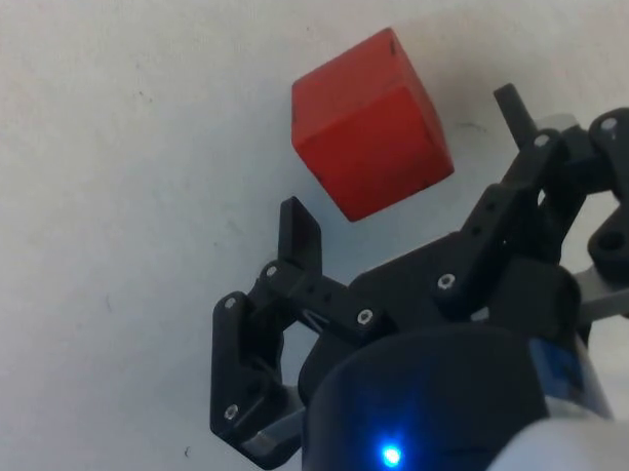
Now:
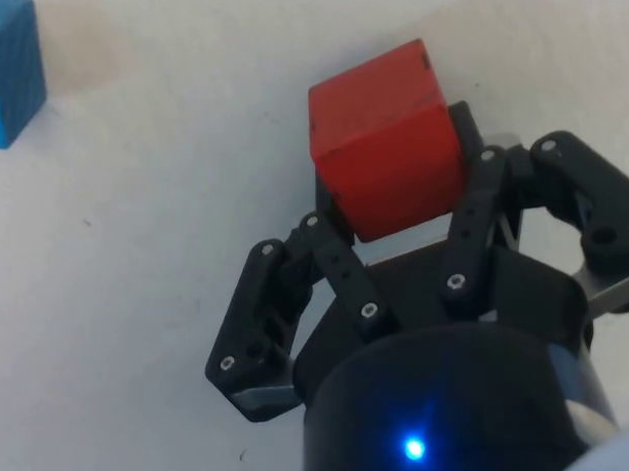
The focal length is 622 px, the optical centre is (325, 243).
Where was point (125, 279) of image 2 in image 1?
[25, 281]
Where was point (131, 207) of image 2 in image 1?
[14, 205]
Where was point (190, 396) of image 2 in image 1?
[121, 396]
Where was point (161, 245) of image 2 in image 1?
[55, 243]
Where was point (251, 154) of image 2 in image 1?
[133, 139]
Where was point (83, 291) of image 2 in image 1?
out of view
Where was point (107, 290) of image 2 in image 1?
[8, 294]
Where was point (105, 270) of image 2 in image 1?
[1, 273]
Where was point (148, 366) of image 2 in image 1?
[69, 369]
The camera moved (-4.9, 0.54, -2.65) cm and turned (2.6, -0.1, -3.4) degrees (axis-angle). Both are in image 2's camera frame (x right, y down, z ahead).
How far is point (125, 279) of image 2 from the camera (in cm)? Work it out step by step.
Match in image 1: (25, 281)
Lens distortion: small
With the camera's turn undone = (25, 281) rotated by (-2.6, 0.1, 3.4) degrees = (23, 291)
Shift in x = 23 - 125 = -102 px
Pixels from centre = 23 - 325 = -302 px
Depth = (focal length · move right - pixels from centre · move ahead) / shift = (622 · (-4.9) - (-302) · (-2.65)) / (-102) = (-3047.8 - 800.3) / (-102) = -3848.1 / (-102) = 37.7 cm
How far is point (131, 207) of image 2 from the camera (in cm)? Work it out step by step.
Match in image 1: (14, 205)
Lens distortion: small
With the camera's turn undone = (14, 205) rotated by (-2.6, 0.1, 3.4) degrees = (18, 215)
Shift in x = 18 - 131 = -113 px
Pixels from centre = 18 - 325 = -307 px
Depth = (focal length · move right - pixels from centre · move ahead) / shift = (622 · (-4.9) - (-307) · (-2.65)) / (-113) = (-3047.8 - 813.55) / (-113) = -3861.35 / (-113) = 34.2 cm
